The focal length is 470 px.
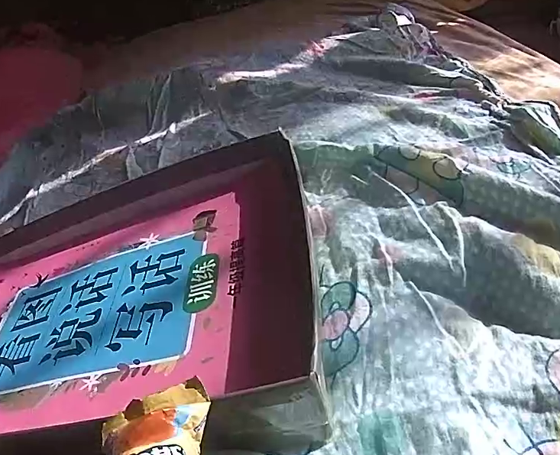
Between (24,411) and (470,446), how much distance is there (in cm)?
22.6

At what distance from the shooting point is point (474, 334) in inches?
7.81

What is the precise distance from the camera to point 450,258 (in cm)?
22.3

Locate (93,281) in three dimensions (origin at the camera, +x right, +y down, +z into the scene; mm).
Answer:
(-128, 35, 305)

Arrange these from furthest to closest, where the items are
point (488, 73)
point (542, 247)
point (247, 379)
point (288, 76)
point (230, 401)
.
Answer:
point (288, 76)
point (488, 73)
point (542, 247)
point (247, 379)
point (230, 401)

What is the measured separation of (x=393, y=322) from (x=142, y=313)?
0.461ft

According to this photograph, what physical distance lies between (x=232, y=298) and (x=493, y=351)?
0.136m

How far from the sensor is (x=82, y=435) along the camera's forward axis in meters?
0.161

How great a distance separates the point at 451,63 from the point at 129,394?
47.7cm

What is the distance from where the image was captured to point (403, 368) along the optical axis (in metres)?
0.189

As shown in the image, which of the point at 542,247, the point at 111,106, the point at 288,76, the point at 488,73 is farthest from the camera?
the point at 111,106

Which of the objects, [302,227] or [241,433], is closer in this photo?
[241,433]

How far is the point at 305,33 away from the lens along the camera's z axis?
0.818 m

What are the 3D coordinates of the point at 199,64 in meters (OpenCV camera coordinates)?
(-0.100, -0.235, 0.638)

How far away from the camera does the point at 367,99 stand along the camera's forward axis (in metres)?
0.458

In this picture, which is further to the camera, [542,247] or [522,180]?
[522,180]

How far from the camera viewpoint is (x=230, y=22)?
4.221ft

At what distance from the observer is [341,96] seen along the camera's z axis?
0.478 meters

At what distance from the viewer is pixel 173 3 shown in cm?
184.4

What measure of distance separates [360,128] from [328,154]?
3.17 inches

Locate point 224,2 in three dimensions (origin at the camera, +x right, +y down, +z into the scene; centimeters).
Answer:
(-15.1, -89.4, 170.0)

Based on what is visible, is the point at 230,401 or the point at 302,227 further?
the point at 302,227

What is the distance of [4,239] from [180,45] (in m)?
0.981
